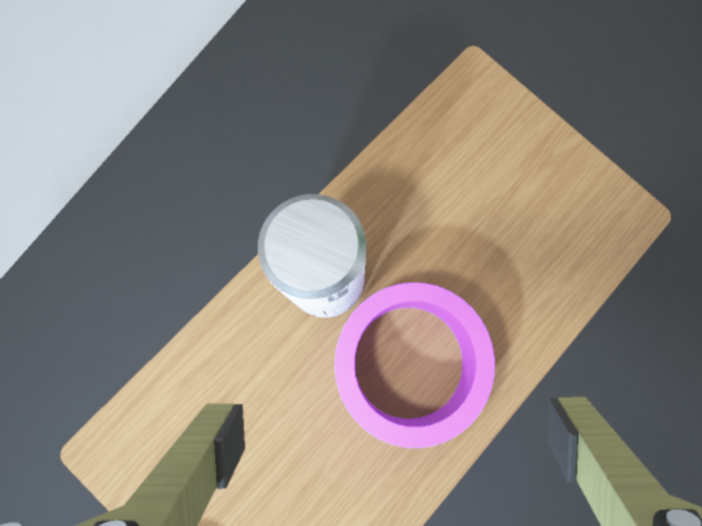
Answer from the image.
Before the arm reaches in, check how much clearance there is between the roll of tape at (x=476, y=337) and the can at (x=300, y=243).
roughly 0.006 meters
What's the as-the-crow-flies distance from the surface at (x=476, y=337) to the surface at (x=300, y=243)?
roughly 0.140 meters
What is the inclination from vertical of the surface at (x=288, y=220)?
roughly 90 deg
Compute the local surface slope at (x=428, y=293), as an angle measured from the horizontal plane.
roughly 0 deg
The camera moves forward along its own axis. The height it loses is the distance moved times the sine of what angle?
roughly 81 deg
